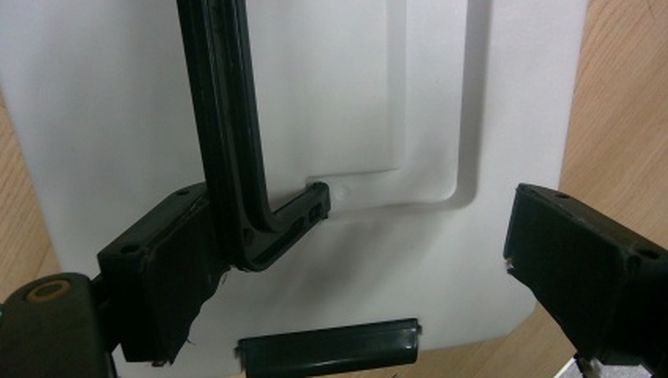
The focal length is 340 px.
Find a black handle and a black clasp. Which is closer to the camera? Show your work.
Black handle: at (224, 118), depth ≈ 6.8 cm
Black clasp: at (328, 355), depth ≈ 13.4 cm
Depths: 6.8 < 13.4
Closer to the camera: black handle
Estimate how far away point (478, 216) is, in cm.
12.7
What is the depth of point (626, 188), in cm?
15.6
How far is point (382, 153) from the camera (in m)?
0.119
